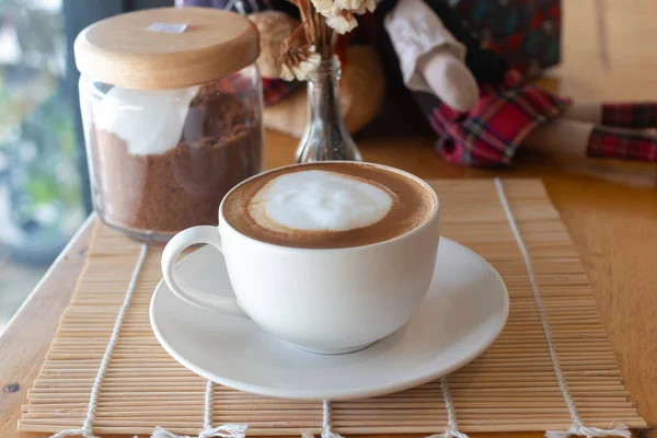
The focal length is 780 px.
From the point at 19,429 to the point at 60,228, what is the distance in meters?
1.03

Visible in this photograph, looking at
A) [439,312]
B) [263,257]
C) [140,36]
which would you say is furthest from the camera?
[140,36]

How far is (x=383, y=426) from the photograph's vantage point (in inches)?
18.6

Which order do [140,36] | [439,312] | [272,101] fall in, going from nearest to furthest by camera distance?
[439,312] < [140,36] < [272,101]

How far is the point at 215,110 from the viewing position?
679mm

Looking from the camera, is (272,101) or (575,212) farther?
(272,101)

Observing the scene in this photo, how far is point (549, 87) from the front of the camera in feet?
3.64

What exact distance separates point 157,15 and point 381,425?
0.45 meters

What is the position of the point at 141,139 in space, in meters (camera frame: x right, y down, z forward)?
(-0.16, -0.07, 0.66)

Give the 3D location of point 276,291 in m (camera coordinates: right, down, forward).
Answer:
(-0.03, 0.04, 0.47)

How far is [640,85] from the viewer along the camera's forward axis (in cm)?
112

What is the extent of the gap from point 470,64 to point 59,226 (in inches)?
34.5

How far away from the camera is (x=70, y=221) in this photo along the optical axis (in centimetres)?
145

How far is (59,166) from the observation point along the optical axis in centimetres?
140

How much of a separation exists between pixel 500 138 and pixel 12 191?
949 mm

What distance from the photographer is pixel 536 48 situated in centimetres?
109

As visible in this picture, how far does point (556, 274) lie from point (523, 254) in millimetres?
41

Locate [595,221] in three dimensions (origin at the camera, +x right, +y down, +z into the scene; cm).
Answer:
(26, 0, 76)

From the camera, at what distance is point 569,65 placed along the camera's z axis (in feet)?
3.94

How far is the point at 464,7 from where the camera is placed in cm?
101

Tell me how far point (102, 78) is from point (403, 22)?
0.35 m

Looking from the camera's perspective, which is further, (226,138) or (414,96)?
(414,96)

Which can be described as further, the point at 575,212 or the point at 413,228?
the point at 575,212
